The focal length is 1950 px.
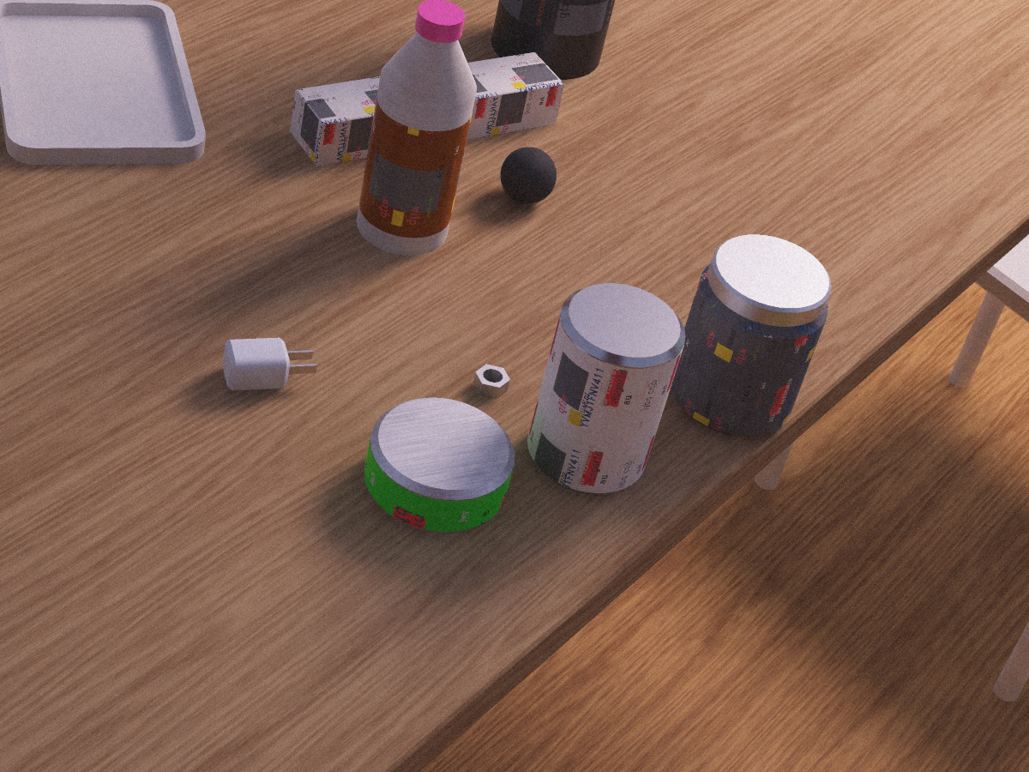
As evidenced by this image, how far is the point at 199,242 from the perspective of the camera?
1279mm

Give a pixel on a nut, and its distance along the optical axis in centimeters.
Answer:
(494, 376), 122.7 centimeters

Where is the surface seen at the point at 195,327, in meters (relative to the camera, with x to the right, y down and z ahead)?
(-0.199, -0.037, 1.216)

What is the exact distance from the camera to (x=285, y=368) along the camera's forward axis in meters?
1.173

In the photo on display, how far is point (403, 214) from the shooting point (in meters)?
1.287

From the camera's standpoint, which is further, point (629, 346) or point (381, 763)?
point (629, 346)

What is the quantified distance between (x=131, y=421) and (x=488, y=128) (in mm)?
409

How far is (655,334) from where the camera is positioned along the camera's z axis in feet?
3.667

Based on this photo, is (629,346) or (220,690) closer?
(220,690)

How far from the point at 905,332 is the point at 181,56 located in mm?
556

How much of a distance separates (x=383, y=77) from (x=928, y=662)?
47.05 inches

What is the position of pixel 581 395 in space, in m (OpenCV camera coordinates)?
(0.039, 0.005, 1.119)

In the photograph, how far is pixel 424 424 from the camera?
1136 millimetres

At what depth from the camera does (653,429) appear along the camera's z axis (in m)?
1.151

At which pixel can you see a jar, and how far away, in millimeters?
(751, 334), 1174 millimeters

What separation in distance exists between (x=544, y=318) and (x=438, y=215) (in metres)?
0.099

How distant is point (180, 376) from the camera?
1180 mm

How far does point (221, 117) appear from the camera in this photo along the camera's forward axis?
1.389 m

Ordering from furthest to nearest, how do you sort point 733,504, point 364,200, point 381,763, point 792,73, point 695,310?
point 733,504, point 792,73, point 364,200, point 695,310, point 381,763
